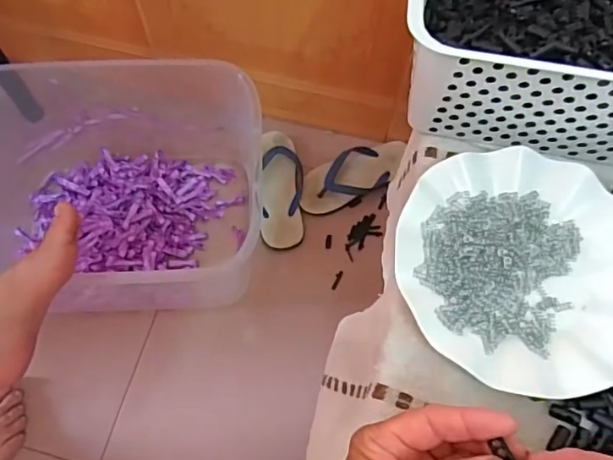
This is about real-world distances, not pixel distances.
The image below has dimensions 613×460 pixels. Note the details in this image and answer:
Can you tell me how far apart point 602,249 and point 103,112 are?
0.880 meters

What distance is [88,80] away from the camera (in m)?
1.029

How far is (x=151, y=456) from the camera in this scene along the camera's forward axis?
31.70 inches

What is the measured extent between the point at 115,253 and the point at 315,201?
1.183 feet

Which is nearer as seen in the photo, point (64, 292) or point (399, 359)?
point (399, 359)

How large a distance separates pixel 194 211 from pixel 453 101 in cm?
62.8

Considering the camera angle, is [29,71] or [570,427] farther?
[29,71]

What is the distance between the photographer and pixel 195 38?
2.902 feet

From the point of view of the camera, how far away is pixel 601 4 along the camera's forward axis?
0.469 m

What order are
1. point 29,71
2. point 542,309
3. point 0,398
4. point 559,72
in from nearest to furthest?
point 559,72 → point 542,309 → point 0,398 → point 29,71

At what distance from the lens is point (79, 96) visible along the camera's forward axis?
1.029 meters

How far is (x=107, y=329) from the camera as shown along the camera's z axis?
863 mm

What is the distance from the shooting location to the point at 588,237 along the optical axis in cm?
40.5

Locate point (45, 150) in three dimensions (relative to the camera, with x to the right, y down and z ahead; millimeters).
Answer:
(-495, -151, 974)

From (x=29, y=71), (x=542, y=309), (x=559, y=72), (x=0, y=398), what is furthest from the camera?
(x=29, y=71)

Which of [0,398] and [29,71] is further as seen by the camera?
[29,71]

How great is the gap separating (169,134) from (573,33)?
740 millimetres

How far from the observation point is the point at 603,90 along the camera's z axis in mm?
355

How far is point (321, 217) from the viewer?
94.4 centimetres

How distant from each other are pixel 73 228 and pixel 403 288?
39.5 centimetres

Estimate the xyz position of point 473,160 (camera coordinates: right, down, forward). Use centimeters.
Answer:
(13.2, -5.5, 42.0)

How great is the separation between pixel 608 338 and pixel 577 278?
0.047 metres

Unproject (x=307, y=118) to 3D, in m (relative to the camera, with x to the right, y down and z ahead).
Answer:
(0.000, -0.213, 1.001)
